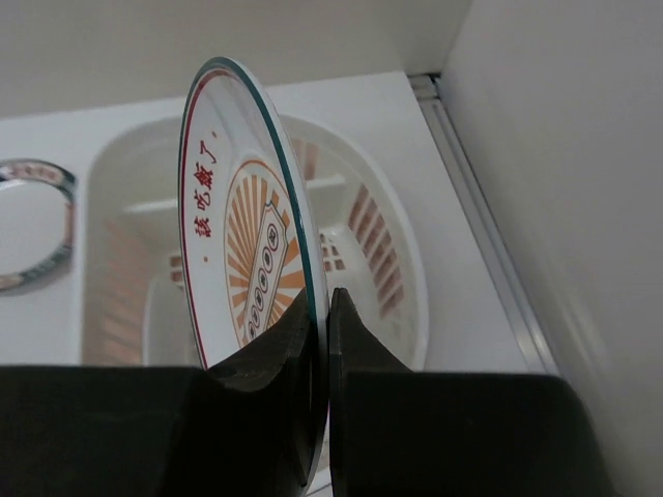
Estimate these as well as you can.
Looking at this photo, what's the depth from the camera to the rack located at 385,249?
~18.6 in.
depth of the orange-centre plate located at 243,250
~8.4 in.
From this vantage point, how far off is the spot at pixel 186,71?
~24.9 in.
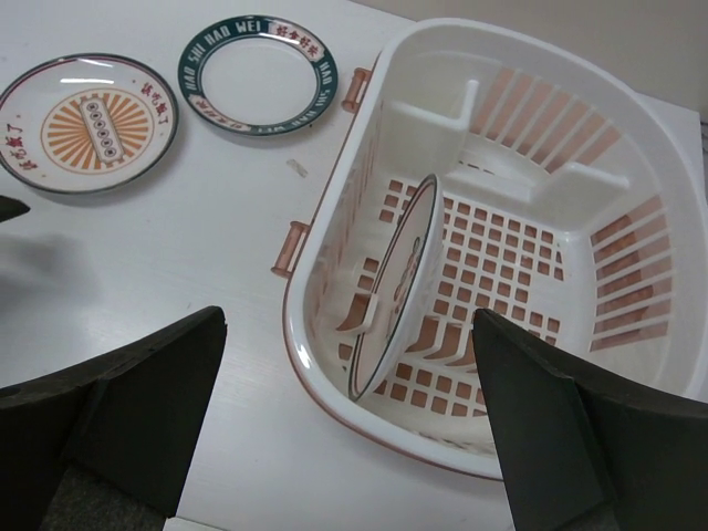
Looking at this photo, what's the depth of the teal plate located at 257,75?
~22.3 in.
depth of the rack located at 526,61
~17.6 in.
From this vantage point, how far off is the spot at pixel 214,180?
~20.0 in.
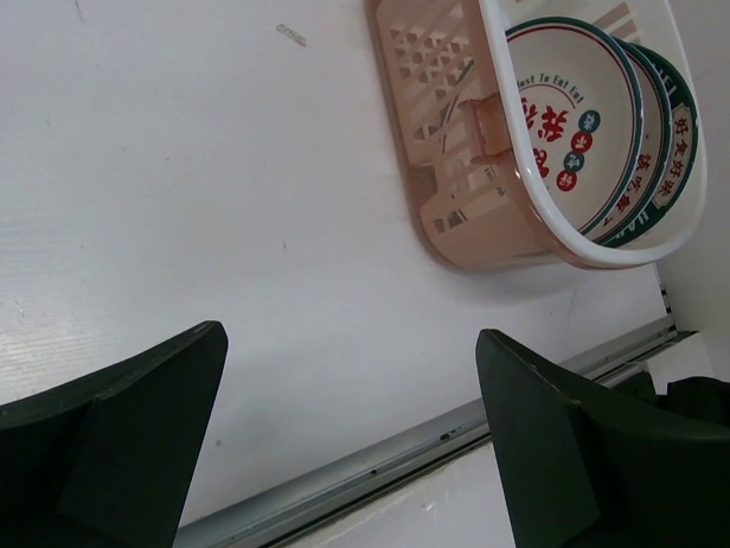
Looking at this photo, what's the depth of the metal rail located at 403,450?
~16.5 in.
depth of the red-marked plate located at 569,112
~15.2 in.
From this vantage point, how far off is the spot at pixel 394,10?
~17.6 in.
